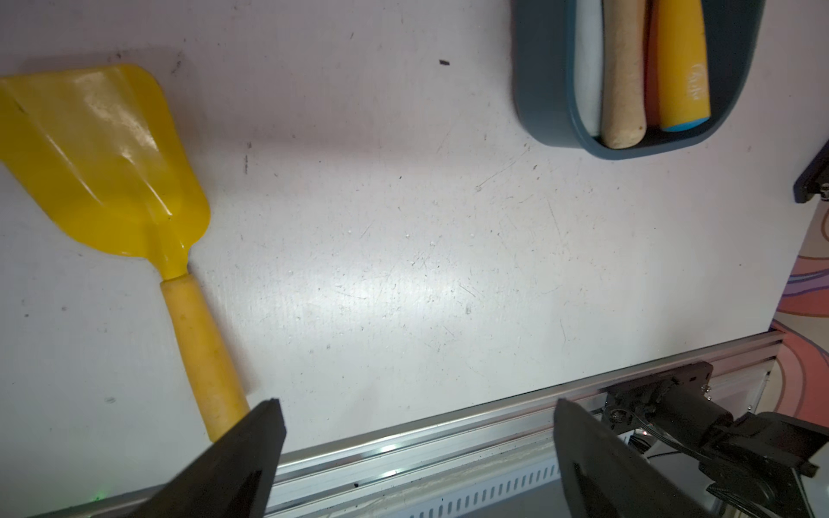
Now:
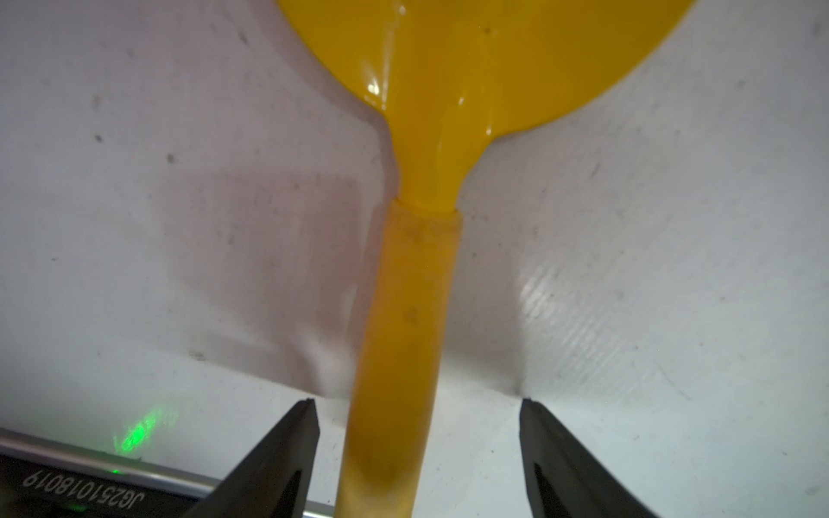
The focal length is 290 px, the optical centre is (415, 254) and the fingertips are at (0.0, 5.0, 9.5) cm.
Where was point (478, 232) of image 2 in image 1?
[213, 276]
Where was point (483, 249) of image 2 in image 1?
[220, 281]
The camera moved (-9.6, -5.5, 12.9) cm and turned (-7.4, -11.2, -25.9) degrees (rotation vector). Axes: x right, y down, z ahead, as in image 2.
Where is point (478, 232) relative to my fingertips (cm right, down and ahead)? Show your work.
Same point in image 1: (213, 276)
Lens distortion: small
Without the rotation = (213, 276) rotated by (7.4, 11.2, 25.9) degrees = (301, 169)
Shift in x = 301 − 478 = -177 px
Pixels from centre = 301 − 415 = -114 px
Depth = (focal length × move right − pixels from centre × move ahead) / shift = (290 × (-9.6) − (-114) × 12.9) / (-177) = (-2784 − (-1470.6)) / (-177) = -1313.4 / (-177) = 7.4 cm
Right of the camera = (x − centre x) × depth / focal length = (478 − 415) × 7.4 / 290 = 1.6 cm
Down from the camera = (y − centre y) × depth / focal length = (232 − 254) × 7.4 / 290 = -0.6 cm
Offset = (right, down, depth) − fingertips = (1.6, -0.6, 7.4) − (0.0, 5.0, 9.5) = (1.6, -5.6, -2.1) cm
Between the fingers? no
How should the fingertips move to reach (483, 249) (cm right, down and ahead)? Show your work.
Same point in image 1: (220, 281)
Lens distortion: small
Without the rotation = (220, 281) rotated by (7.4, 11.2, 25.9) degrees = (305, 175)
Shift in x = 305 − 483 = -178 px
Pixels from centre = 305 − 415 = -110 px
Depth = (focal length × move right − pixels from centre × move ahead) / shift = (290 × (-9.6) − (-110) × 12.9) / (-178) = (-2784 − (-1419)) / (-178) = -1365 / (-178) = 7.7 cm
Right of the camera = (x − centre x) × depth / focal length = (483 − 415) × 7.7 / 290 = 1.8 cm
Down from the camera = (y − centre y) × depth / focal length = (249 − 254) × 7.7 / 290 = -0.1 cm
Offset = (right, down, depth) − fingertips = (1.8, -0.1, 7.7) − (0.0, 5.0, 9.5) = (1.8, -5.1, -1.8) cm
Between the fingers? no
